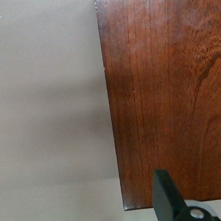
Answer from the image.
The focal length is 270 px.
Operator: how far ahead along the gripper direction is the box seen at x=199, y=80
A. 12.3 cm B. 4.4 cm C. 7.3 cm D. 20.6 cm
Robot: D.
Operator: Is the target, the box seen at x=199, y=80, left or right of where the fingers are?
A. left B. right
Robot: B.
